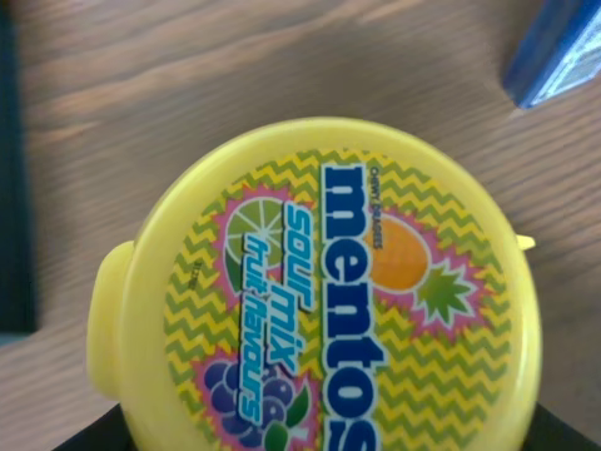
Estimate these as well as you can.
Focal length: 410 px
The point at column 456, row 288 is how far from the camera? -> 0.062m
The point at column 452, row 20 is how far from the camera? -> 0.196m
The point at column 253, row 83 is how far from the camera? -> 0.201m
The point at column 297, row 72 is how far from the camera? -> 0.199m
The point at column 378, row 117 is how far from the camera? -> 0.186m
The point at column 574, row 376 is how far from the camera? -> 0.144m
